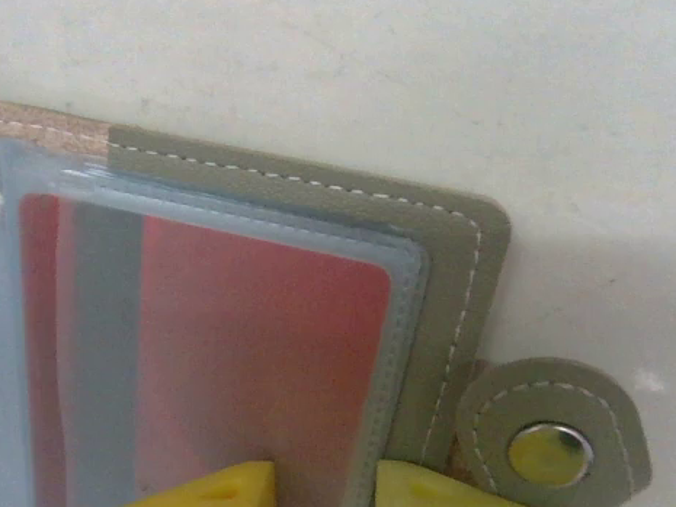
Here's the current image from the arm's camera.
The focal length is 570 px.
The red card at (250, 358) is at a depth of 3.5 in.
A string stretched from the red card at (250, 358) to pixel (39, 391) would measure 1.7 in.
For pixel (39, 391) versus pixel (351, 67), closer to the camera is pixel (351, 67).
